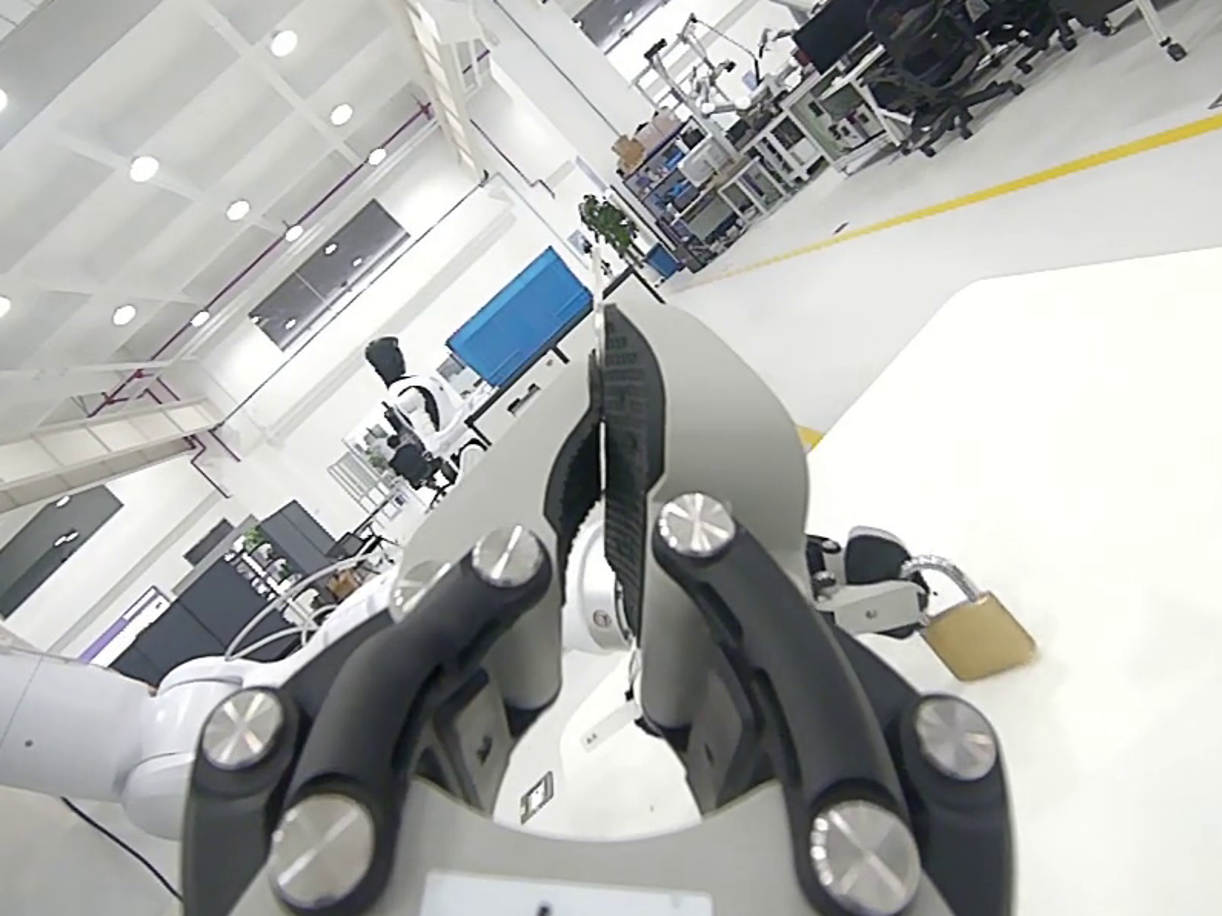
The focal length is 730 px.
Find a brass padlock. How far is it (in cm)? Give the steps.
Pixel: (975, 635)
Edges: (931, 645), (989, 593)
Size in the image = √((989 − 931)² + (645 − 593)²) = 78 px
True size ≈ 4.0 cm
Depth = focal length × true size / size in the image = 730 × 4.0 / 78 = 37.4 cm
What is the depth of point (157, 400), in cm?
718.5
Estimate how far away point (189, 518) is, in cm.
699.2
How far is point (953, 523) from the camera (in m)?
0.48
